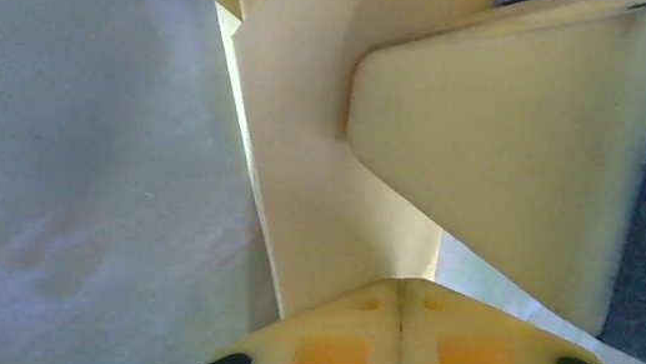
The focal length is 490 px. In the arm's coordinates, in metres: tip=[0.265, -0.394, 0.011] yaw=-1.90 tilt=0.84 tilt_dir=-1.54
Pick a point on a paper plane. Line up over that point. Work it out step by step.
Paper plane: at (320, 73)
Where the gripper would land: (400, 274)
Offset right in the image ≈ -0.021 m
Offset up in the image ≈ 0.042 m
Image right, in the arm's axes = (cos(yaw), sin(yaw)) = (cos(-1.90), sin(-1.90)) = (-0.323, -0.946)
Image up, in the arm's axes = (-sin(yaw), cos(yaw)) = (0.946, -0.323)
Move = offset right * image right + offset up * image up = -0.021 * (-0.323, -0.946) + 0.042 * (0.946, -0.323) = (0.047, 0.006) m
New position = tip + move = (0.265, -0.394) + (0.047, 0.006) = (0.312, -0.388) m
Distance to move = sqrt(0.047^2 + 0.006^2) = 0.047 m
Lined up to begin with (within 0.02 m)? 0.047 >= 0.02, so no
